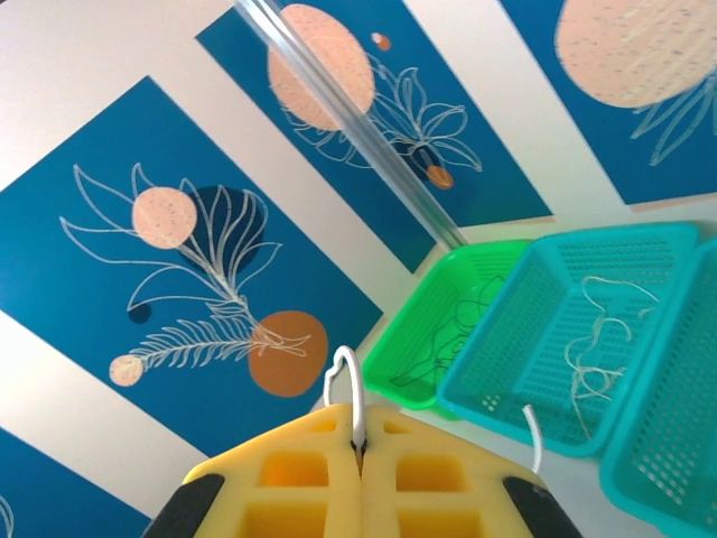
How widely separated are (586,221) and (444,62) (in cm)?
34.0

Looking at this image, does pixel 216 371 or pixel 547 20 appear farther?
pixel 216 371

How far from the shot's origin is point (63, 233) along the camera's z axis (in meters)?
0.660

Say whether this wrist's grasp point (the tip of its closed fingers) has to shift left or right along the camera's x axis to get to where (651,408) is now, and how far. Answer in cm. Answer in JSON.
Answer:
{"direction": "right", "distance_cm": 30.2}

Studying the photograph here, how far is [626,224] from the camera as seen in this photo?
0.664 metres

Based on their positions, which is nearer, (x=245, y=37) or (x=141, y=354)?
(x=141, y=354)

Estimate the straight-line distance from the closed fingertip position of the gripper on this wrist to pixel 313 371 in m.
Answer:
0.772

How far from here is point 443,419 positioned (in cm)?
76.6

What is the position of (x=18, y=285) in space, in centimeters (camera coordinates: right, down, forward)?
(-49.2, 2.4, 63.4)

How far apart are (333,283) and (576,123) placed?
1.626 ft

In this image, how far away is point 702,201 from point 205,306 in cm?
74.6

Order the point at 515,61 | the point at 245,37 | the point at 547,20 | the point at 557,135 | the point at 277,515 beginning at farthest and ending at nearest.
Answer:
the point at 245,37
the point at 557,135
the point at 515,61
the point at 547,20
the point at 277,515

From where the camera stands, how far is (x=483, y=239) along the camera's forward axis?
942 millimetres

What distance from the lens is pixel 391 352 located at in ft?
2.960

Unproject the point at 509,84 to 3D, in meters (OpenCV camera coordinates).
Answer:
(0.212, -0.256, 0.608)

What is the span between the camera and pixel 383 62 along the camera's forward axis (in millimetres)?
726

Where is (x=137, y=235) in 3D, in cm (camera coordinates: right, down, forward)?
(-35.4, -5.4, 70.7)

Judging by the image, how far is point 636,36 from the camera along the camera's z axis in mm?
464

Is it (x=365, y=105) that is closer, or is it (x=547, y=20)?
(x=547, y=20)

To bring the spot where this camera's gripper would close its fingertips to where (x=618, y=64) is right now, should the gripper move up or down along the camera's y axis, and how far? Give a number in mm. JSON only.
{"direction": "up", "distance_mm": 266}

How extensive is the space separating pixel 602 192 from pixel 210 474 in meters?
0.714

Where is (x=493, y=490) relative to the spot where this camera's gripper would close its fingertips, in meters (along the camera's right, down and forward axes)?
(0.018, -0.003, -0.033)

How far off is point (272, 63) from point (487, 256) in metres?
0.559

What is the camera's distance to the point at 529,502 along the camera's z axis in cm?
5.8

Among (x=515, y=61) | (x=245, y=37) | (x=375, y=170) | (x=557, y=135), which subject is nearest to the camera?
(x=515, y=61)

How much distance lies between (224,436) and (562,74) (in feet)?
2.487

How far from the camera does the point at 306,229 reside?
84.5cm
